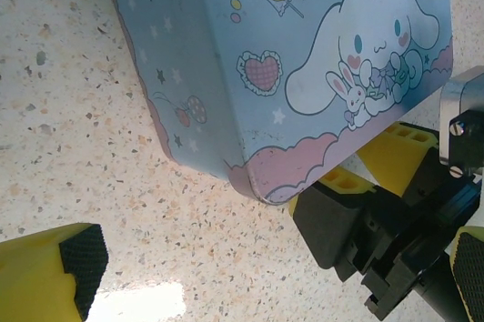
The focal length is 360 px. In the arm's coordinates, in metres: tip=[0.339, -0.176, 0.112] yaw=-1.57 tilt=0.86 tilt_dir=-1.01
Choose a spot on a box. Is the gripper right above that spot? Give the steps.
Box: pixel (280, 32)
Spot straight below the gripper: (128, 177)
Offset right in the image ≈ 0.025 m
Offset up in the image ≈ 0.060 m
Image right, in the arm's axes = (cos(yaw), sin(yaw)) = (cos(-1.57), sin(-1.57)) = (0.001, -1.000)
Image up, in the arm's axes = (-sin(yaw), cos(yaw)) = (1.000, 0.001)
Move = offset right × image right + offset up × image up = 0.025 × (0.001, -1.000) + 0.060 × (1.000, 0.001) = (0.060, -0.025) m
New position = tip + move = (0.339, -0.176) + (0.060, -0.025) = (0.399, -0.201) m
Distance to move = √(0.060² + (-0.025)²) = 0.065 m
Lined up (within 0.02 m)? 0.065 ≥ 0.02, so no
